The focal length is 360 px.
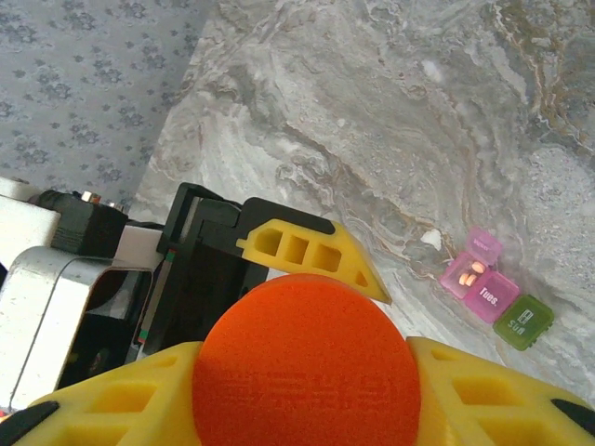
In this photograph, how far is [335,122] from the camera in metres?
0.448

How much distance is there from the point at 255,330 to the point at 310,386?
0.052 feet

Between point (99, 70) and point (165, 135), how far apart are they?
147 mm

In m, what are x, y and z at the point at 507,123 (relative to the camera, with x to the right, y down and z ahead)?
(0.194, -0.094, 0.336)

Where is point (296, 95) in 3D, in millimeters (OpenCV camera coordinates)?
(-4, -173, 490)

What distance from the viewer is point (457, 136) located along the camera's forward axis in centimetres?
36.1

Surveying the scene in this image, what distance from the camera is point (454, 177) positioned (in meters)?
0.358

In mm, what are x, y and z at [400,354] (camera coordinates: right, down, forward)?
(21, 27, 73)

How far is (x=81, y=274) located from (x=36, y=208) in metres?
0.027

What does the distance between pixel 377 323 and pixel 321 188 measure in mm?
378

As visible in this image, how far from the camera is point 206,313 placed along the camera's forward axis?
0.557 ft

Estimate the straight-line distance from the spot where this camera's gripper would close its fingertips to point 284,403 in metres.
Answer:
0.022

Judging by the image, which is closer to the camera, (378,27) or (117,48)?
(378,27)

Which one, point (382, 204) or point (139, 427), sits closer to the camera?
point (139, 427)

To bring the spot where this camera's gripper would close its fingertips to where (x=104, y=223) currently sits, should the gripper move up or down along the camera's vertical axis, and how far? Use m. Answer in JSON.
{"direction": "up", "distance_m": 0.035}

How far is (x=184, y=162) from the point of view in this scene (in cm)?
61.4

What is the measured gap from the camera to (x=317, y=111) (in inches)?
18.32

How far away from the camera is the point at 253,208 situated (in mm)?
150

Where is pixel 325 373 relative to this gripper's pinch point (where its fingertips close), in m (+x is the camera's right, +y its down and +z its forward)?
(0.004, -0.005, -0.021)

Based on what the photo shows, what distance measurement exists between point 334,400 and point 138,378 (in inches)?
1.55

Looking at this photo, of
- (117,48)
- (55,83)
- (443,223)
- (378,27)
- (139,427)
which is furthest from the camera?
(117,48)

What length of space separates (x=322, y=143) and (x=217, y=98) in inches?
9.12

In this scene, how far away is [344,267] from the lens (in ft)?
0.471

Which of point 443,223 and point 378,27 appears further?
point 378,27

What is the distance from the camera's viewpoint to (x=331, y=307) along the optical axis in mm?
75

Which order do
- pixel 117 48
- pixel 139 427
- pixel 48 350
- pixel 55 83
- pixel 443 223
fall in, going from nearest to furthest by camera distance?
pixel 139 427 < pixel 48 350 < pixel 443 223 < pixel 55 83 < pixel 117 48

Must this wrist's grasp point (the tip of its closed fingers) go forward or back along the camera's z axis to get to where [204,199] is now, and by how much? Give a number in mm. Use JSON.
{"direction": "forward", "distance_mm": 63}
